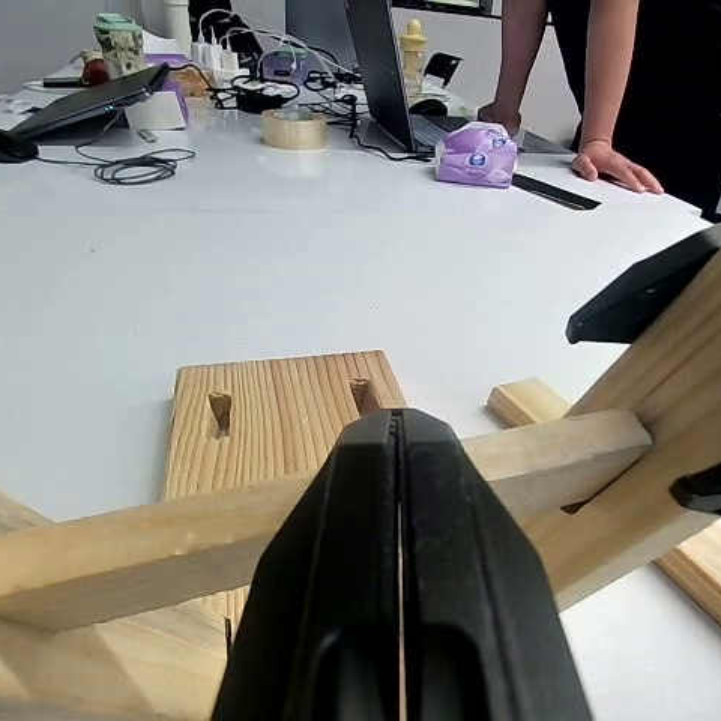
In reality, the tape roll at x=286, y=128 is 57 millimetres wide.
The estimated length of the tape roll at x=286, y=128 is 95 millimetres.
